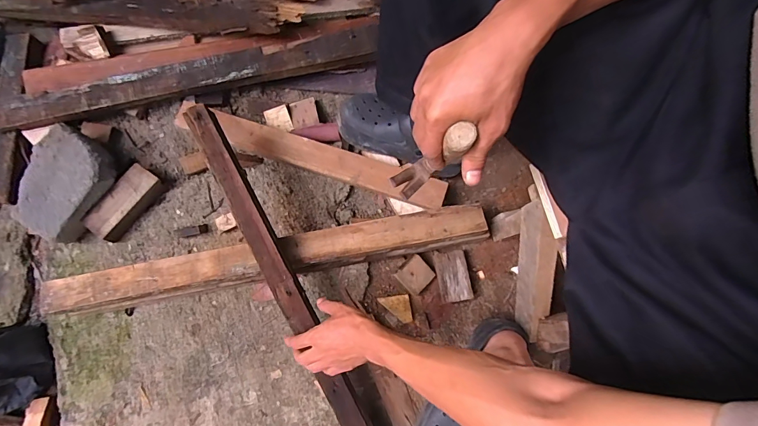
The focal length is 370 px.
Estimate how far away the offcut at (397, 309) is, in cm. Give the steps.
Endpoints: (377, 302), (410, 302)
Real size ≈ 6.5 cm
Size in the image = 410 - 377 = 33 px
Depth = focal length × real size / size in the image = 370 × 6.5 / 33 = 72.9 cm
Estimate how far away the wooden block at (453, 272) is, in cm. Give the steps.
Endpoints: (447, 250), (458, 302)
Real size ≈ 10.7 cm
Size in the image = √((458 - 447)² + (302 - 250)²) = 53 px
Depth = focal length × real size / size in the image = 370 × 10.7 / 53 = 74.7 cm
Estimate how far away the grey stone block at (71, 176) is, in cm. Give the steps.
Endpoints: (89, 138), (30, 233)
Real size ≈ 21.6 cm
Size in the image = √((89 - 30)² + (233 - 138)²) = 112 px
Depth = focal length × real size / size in the image = 370 × 21.6 / 112 = 71.4 cm
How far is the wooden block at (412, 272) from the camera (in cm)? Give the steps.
Endpoints: (403, 288), (428, 264)
Real size ≈ 6.9 cm
Size in the image = √((428 - 403)² + (288 - 264)²) = 35 px
Depth = focal length × real size / size in the image = 370 × 6.9 / 35 = 72.9 cm
